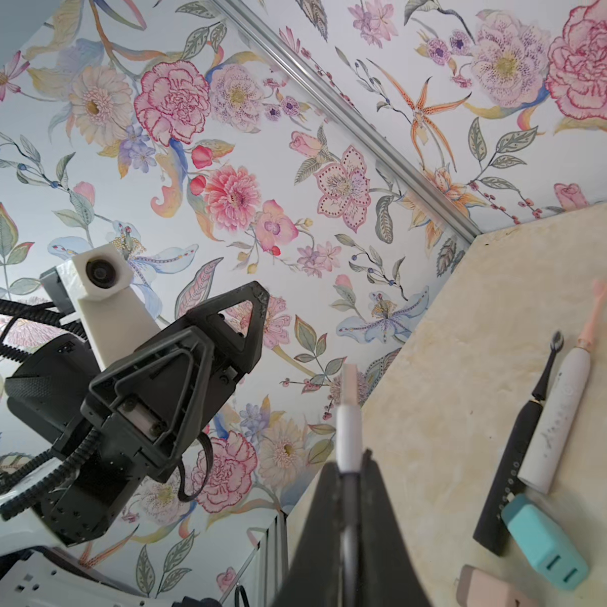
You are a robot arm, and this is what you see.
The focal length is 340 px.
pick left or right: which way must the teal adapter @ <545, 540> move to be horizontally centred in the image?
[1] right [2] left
2
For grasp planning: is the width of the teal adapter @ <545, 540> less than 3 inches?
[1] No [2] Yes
2
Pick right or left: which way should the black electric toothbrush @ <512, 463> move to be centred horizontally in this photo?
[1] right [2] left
2
